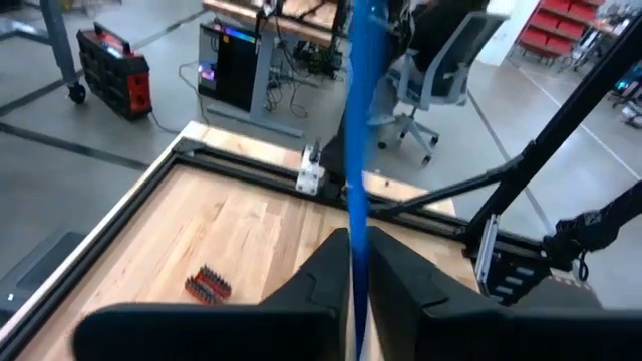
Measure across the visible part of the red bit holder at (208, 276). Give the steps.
Physical size ≈ 6.6 cm
Edge pixels: (198, 270), (230, 294)
Apparent size = sqrt((230 - 198)^2 + (294 - 270)^2) = 40 px
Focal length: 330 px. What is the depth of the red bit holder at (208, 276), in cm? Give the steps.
Depth = focal length * physical size / apparent size = 330 * 6.6 / 40 = 54.5 cm
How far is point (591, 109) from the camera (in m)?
0.566
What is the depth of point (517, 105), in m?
4.342
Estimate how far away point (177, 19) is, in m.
3.565
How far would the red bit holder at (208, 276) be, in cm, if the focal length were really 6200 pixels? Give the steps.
Depth = focal length * physical size / apparent size = 6200 * 6.6 / 40 = 1023.0 cm
